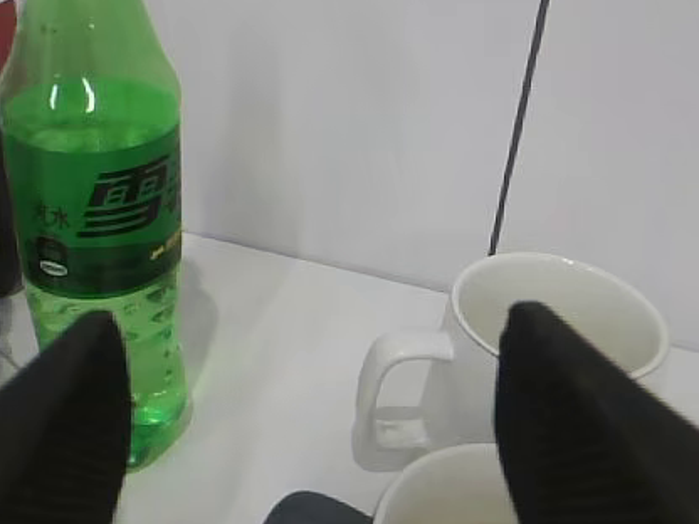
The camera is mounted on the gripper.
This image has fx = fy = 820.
**Question:** Depth estimate for the spot at pixel (464, 210), please. Give it in centimeters. Use a full sentence.
**Answer:** The spot at pixel (464, 210) appears at a camera distance of 44.8 cm.

**Question:** Find the distance between the spot at pixel (336, 104) and the camera. Give it in centimeters. Use a full sentence.
**Answer:** The photo places the spot at pixel (336, 104) at a depth of 43.7 cm.

**Question:** Please report the distance between the lens and the spot at pixel (496, 167). Give it in centimeters. Use a full sentence.
**Answer:** As far as I can tell, the spot at pixel (496, 167) is 43.0 cm from the camera.

**Question:** So how far away from us is the spot at pixel (148, 151) in this picture? Give it in centimeters. Use a full sentence.
**Answer:** Measured from the camera, the spot at pixel (148, 151) is 27.2 cm away.

